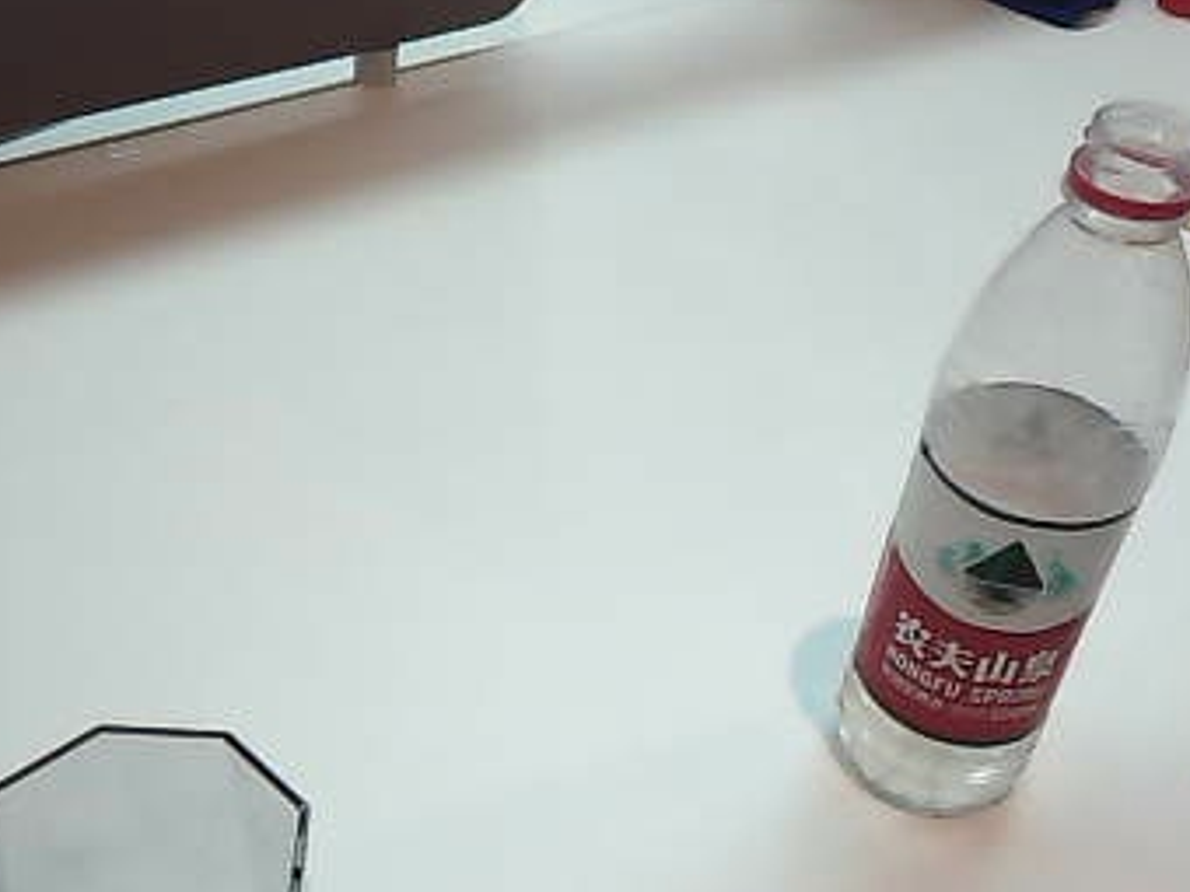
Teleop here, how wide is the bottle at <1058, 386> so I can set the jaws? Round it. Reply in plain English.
Just about 0.06 m.
